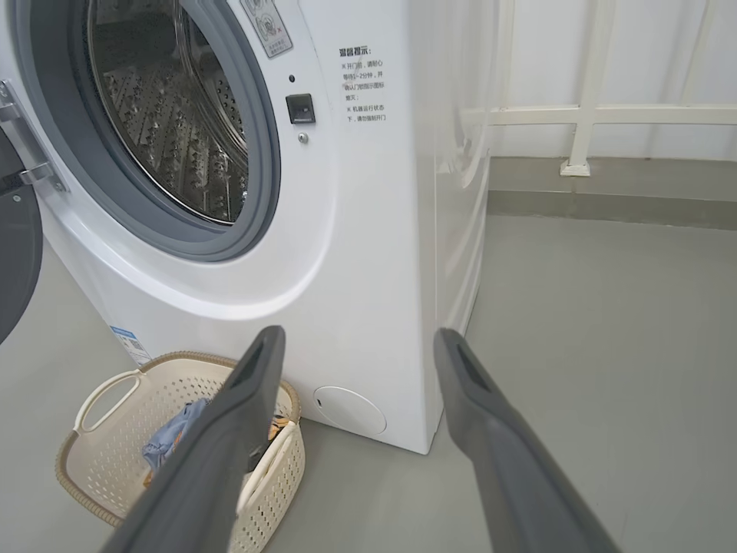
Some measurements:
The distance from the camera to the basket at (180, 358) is 0.547 metres.
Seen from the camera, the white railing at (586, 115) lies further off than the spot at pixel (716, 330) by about 0.279 metres.
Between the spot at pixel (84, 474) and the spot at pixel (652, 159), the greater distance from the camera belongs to the spot at pixel (652, 159).
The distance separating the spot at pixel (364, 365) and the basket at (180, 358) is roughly 0.300 metres.
